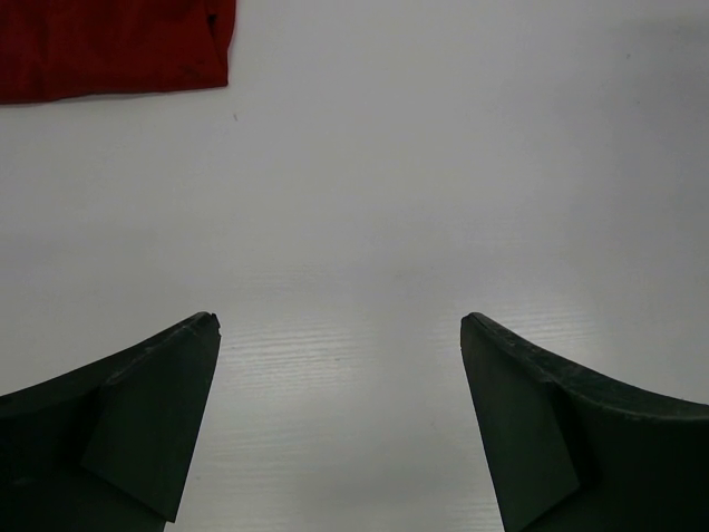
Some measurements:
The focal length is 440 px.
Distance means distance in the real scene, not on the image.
- d(the point at (448, 156), the point at (644, 394)): 0.316 m.
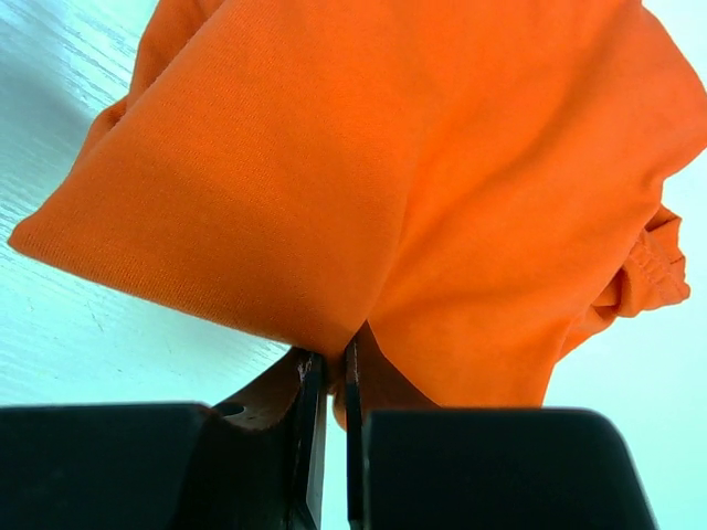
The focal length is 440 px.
- d(the point at (251, 41), the point at (389, 255)): 0.073 m.
